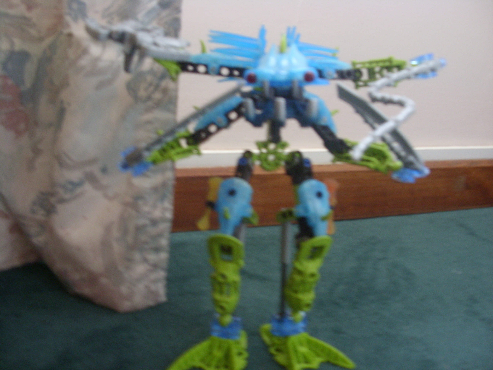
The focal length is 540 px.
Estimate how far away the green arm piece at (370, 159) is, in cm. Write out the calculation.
Edges: (335, 154), (399, 168)
Physical span ≈ 4.5 cm
Span in pixels = √((399 - 335)² + (168 - 154)²) = 66 px
Distance from the camera = focal length × physical span / span in pixels = 540 × 4.5 / 66 = 36.8 cm
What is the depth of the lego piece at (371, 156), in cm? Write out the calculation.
Edges: (334, 155), (399, 168)
Physical span ≈ 4.5 cm
Span in pixels = √((399 - 334)² + (168 - 155)²) = 66 px
Distance from the camera = focal length × physical span / span in pixels = 540 × 4.5 / 66 = 36.8 cm
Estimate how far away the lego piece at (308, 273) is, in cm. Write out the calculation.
Edges: (322, 235), (295, 322)
Physical span ≈ 6.3 cm
Span in pixels = √((322 - 295)² + (322 - 235)²) = 91 px
Distance from the camera = focal length × physical span / span in pixels = 540 × 6.3 / 91 = 37.4 cm
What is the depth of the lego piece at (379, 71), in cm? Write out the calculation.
Edges: (353, 68), (407, 62)
Physical span ≈ 3.7 cm
Span in pixels = √((407 - 353)² + (68 - 62)²) = 54 px
Distance from the camera = focal length × physical span / span in pixels = 540 × 3.7 / 54 = 37.0 cm
